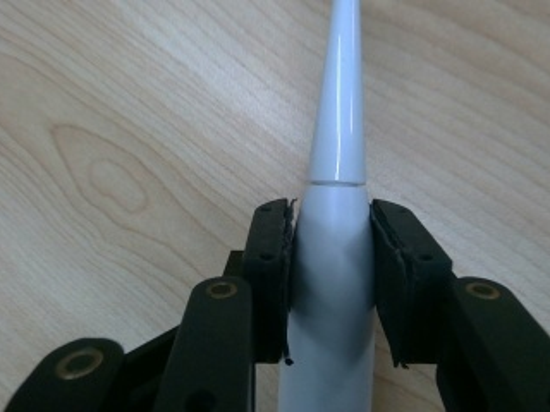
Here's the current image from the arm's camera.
which one is more distant the surface at [360, 212] or the surface at [396, 179]
Options: the surface at [360, 212] | the surface at [396, 179]
the surface at [396, 179]
Say whether the surface at [145, 83] is located less than 10 cm from the camera that shot this.
Options: Yes | No
No
is the surface at [48, 265] closer than 7.1 cm to the camera
Options: Yes | No
No
depth of the surface at [176, 74]
Options: 6.5 cm | 26.8 cm | 13.3 cm | 3.2 cm
13.3 cm
